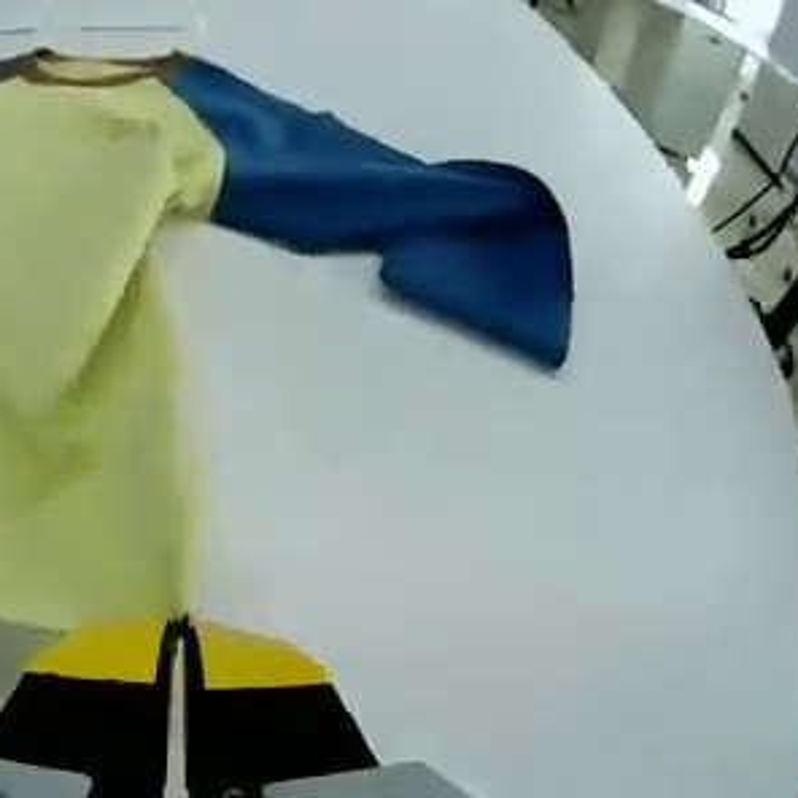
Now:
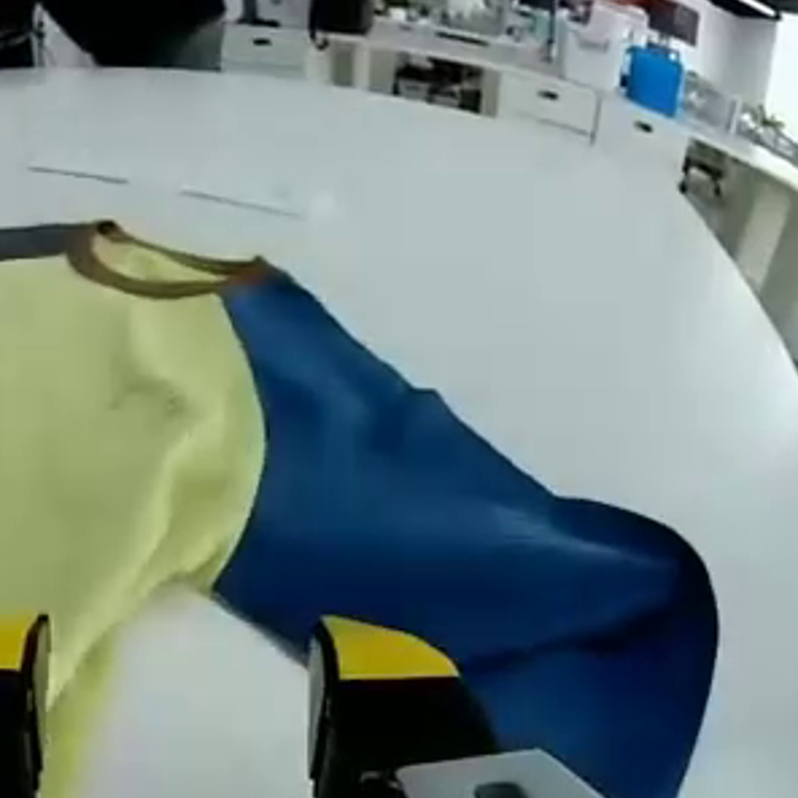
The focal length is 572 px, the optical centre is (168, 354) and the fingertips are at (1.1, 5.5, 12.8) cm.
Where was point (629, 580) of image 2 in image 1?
[496, 193]
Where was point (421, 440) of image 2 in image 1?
[326, 139]
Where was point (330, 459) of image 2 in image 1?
[267, 147]
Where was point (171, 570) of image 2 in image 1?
[173, 208]
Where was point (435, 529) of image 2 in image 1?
[351, 175]
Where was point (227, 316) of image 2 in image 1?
[165, 87]
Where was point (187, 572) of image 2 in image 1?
[186, 210]
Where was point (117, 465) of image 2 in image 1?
[118, 171]
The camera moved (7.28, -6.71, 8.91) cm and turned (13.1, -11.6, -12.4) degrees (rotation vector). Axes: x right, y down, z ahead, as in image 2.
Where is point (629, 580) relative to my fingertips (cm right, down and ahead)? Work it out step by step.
Match in image 1: (496, 193)
Lens distortion: too large to triangulate
Estimated depth ≈ 14.2 cm
Right of the camera ≈ 16.4 cm
Down from the camera ≈ 8.1 cm
From the fingertips = (right, down, depth) − fingertips = (16.4, 8.1, 14.2) − (1.1, 5.5, 12.8) = (15.3, 2.6, 1.4) cm
Between the fingers? no
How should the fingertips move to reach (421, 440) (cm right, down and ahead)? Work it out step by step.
Match in image 1: (326, 139)
Lens distortion: too large to triangulate
Estimated depth ≈ 22.7 cm
Right of the camera ≈ 10.9 cm
Down from the camera ≈ 3.7 cm
From the fingertips = (right, down, depth) − fingertips = (10.9, 3.7, 22.7) − (1.1, 5.5, 12.8) = (9.8, -1.8, 9.9) cm
Between the fingers? no
